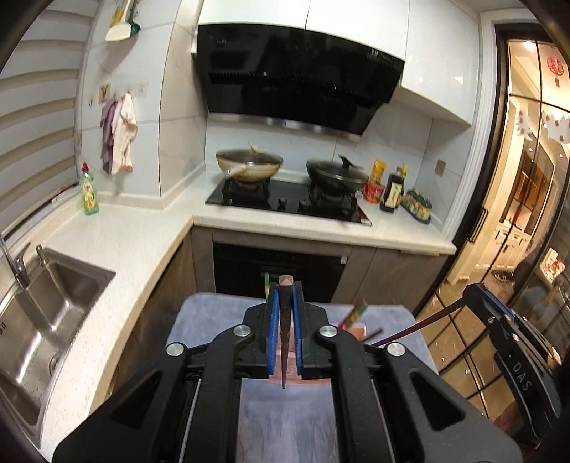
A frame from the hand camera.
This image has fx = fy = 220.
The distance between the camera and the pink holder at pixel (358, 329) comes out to 37.6 cm.
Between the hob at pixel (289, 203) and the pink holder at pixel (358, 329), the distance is 73.7 cm.
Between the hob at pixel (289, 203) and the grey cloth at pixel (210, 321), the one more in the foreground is the grey cloth.
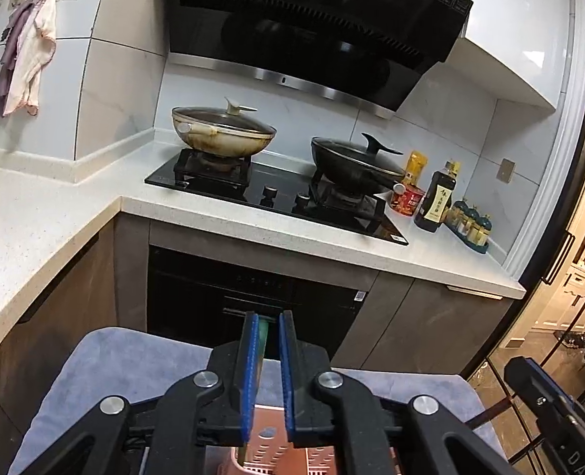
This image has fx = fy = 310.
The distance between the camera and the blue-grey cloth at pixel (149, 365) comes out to 36.3 cm.
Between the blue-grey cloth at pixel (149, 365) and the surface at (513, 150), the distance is 144.8 cm.
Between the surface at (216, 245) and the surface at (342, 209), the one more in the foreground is the surface at (216, 245).
